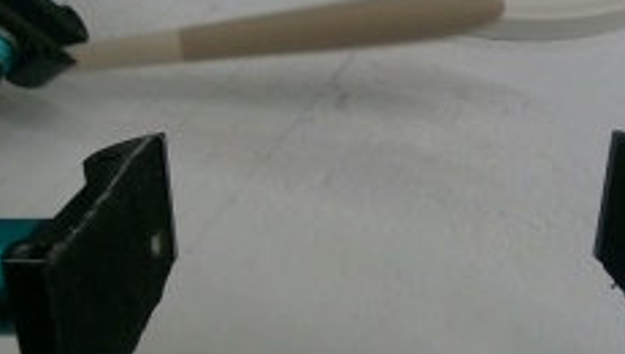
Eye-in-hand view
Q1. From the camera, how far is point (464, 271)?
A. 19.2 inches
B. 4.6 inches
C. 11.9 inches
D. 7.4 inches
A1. D.

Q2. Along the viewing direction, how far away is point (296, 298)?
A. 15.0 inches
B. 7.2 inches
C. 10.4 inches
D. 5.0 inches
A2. B.

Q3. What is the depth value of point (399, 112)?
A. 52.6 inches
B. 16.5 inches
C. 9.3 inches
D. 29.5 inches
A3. C.

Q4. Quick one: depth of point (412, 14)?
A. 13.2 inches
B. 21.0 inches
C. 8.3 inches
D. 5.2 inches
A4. C.

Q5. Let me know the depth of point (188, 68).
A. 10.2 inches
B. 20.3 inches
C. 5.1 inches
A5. A.

